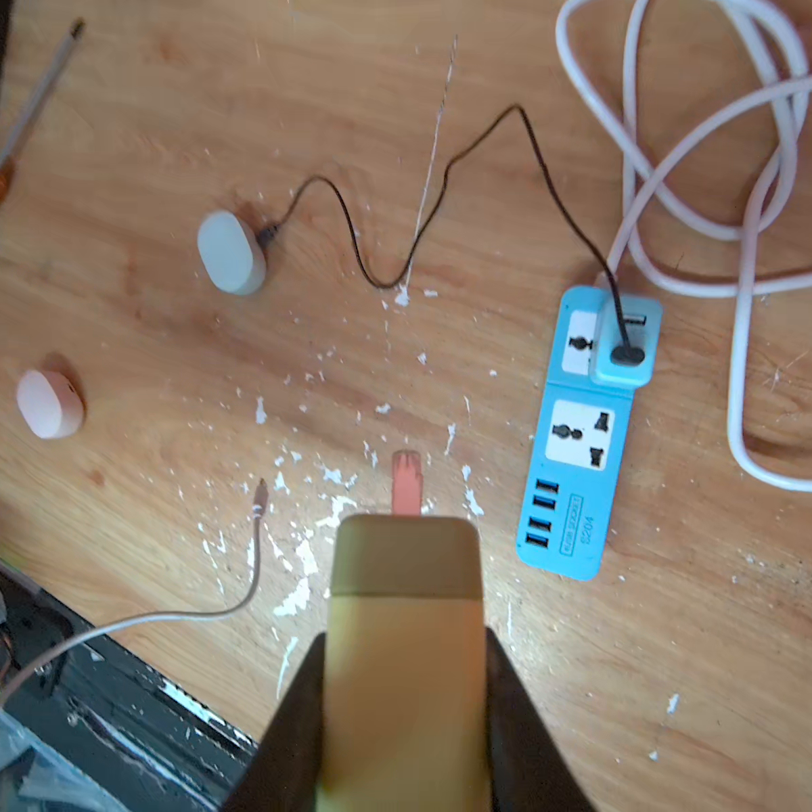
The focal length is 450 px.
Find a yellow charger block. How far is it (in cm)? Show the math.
Position in the image: (402, 756)
Edges: (325, 663), (485, 663)
Span in pixels = 485 - 325 = 160 px
Real span: about 2.6 cm
Distance = focal length * real span / span in pixels = 450 * 2.6 / 160 = 7.3 cm
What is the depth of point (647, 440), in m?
0.286
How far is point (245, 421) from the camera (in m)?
0.365
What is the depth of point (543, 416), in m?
0.274
